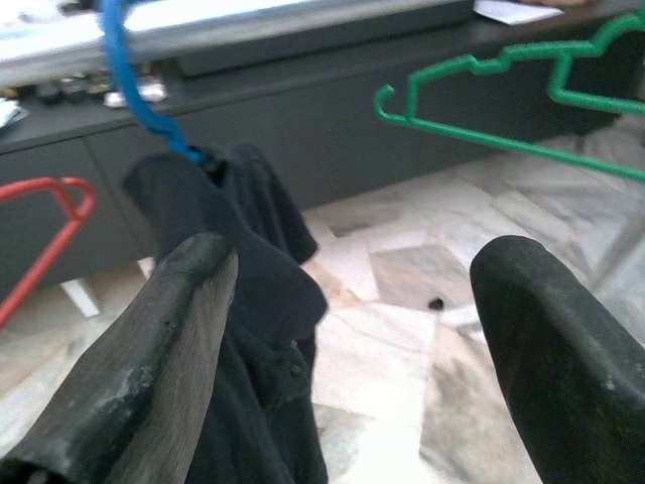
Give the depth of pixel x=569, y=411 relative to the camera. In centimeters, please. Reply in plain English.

Pixel x=569, y=411 is at a depth of 6.4 centimetres.

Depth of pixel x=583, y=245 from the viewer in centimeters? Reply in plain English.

In this image, the depth of pixel x=583, y=245 is roughly 112.9 centimetres.

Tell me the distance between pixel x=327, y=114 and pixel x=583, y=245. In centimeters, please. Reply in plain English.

The actual distance between pixel x=327, y=114 and pixel x=583, y=245 is close to 81.5 centimetres.

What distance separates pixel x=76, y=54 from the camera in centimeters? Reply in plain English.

The camera sees pixel x=76, y=54 at a depth of 15.1 centimetres.

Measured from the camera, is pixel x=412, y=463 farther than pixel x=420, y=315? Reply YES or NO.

NO

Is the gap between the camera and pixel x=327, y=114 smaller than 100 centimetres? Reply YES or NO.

YES

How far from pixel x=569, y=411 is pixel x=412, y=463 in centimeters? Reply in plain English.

The direct distance between pixel x=412, y=463 and pixel x=569, y=411 works out to 79.9 centimetres.

